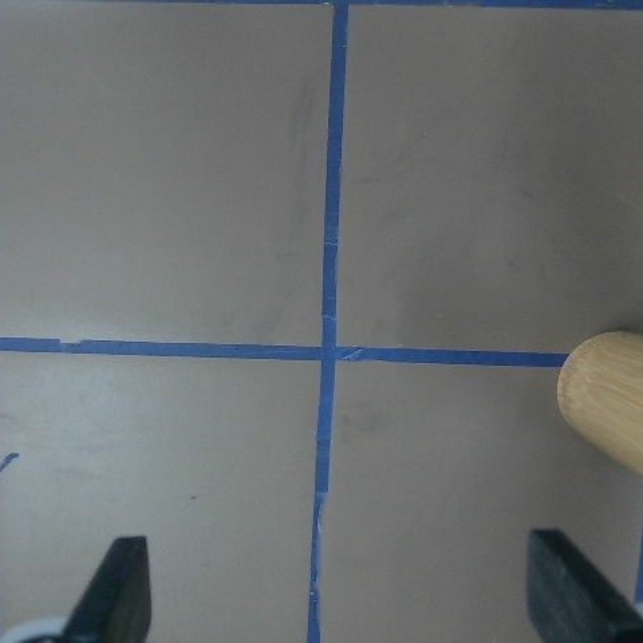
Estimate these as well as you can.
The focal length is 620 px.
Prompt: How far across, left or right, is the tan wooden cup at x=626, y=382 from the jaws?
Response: 18.0 cm right, more or less.

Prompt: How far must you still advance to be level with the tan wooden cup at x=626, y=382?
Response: 19.4 cm.

